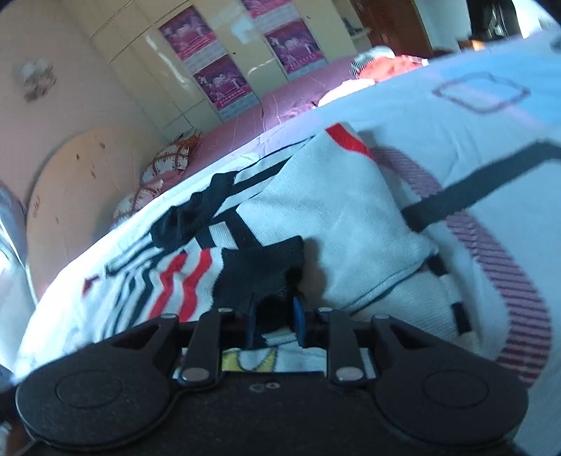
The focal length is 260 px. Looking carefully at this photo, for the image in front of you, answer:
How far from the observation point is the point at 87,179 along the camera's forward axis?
121.8 centimetres

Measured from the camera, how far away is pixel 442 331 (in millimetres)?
107

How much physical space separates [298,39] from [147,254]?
2388 mm

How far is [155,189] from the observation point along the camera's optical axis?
48.99 inches

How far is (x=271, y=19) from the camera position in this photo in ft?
5.497

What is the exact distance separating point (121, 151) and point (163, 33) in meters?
1.203

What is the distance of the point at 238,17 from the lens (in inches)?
64.27

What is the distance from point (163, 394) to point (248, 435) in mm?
22

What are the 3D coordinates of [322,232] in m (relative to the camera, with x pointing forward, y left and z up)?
(0.189, -0.035, 0.005)

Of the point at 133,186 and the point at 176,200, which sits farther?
the point at 133,186

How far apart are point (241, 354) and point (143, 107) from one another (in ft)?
8.703

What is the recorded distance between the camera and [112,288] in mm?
328

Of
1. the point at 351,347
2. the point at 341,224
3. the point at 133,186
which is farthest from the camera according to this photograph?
the point at 133,186

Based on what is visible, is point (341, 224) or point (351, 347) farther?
point (341, 224)

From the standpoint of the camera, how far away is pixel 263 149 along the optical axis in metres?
0.362

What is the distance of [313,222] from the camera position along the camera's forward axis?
202 mm

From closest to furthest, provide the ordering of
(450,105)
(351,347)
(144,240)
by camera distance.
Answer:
(351,347) → (450,105) → (144,240)

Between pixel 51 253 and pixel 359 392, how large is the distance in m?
1.338

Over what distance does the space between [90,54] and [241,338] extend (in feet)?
9.001

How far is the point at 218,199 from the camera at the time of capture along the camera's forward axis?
1.075 feet

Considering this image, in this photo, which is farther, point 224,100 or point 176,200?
point 224,100

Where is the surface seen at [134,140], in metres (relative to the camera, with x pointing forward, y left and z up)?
(1.754, 1.120, 0.797)

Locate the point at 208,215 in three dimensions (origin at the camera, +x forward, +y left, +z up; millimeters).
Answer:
(316, 82, 31)
